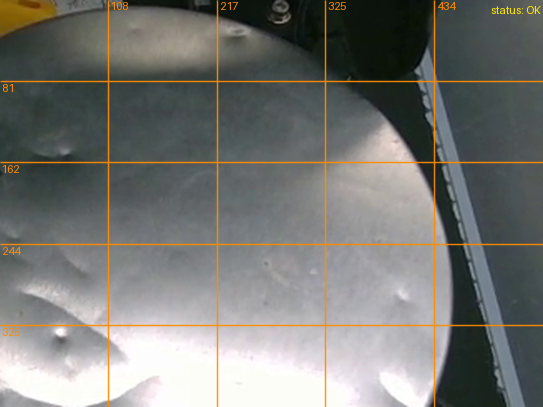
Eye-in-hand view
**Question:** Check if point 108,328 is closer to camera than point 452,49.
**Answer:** Yes

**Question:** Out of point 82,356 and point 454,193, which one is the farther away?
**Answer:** Point 454,193

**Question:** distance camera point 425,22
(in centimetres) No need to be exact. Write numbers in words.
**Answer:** Ten centimetres

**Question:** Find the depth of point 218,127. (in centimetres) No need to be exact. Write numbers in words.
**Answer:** Ten centimetres

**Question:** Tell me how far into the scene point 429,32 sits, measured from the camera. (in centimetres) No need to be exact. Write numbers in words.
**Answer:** Ten centimetres

